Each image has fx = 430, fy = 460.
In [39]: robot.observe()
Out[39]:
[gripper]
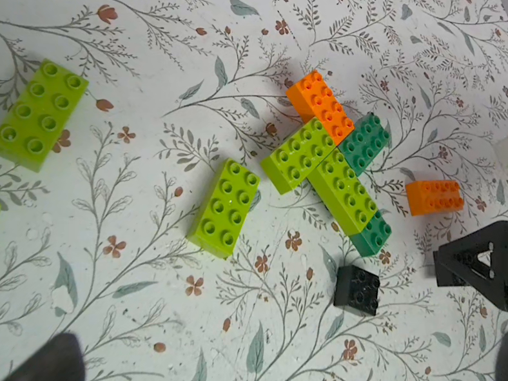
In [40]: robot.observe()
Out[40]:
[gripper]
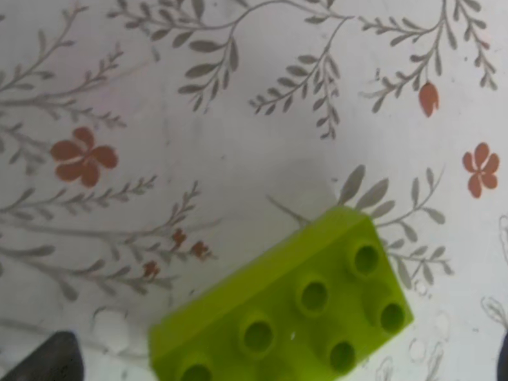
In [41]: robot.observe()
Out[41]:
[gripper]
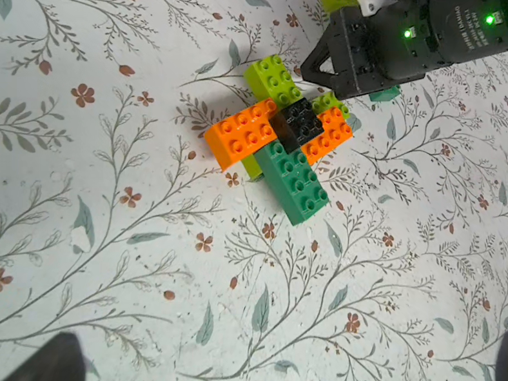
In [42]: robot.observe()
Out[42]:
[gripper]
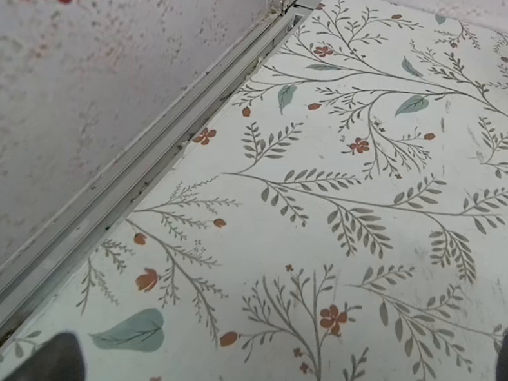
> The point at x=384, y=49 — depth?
Approx. 354 millimetres.
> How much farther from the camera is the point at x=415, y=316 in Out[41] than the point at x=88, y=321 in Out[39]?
118 millimetres.
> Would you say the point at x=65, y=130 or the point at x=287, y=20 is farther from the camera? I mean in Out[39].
The point at x=287, y=20.
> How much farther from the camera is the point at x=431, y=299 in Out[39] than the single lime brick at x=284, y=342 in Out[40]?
333 millimetres.
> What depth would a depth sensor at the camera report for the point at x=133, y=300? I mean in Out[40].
Approx. 119 millimetres.
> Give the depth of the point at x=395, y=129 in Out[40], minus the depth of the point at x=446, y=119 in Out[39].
-392 millimetres.
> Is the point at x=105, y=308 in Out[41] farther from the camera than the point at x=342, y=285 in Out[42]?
Yes.
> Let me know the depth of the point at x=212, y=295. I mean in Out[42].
Approx. 231 millimetres.
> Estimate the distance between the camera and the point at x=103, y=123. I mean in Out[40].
Approx. 112 millimetres.
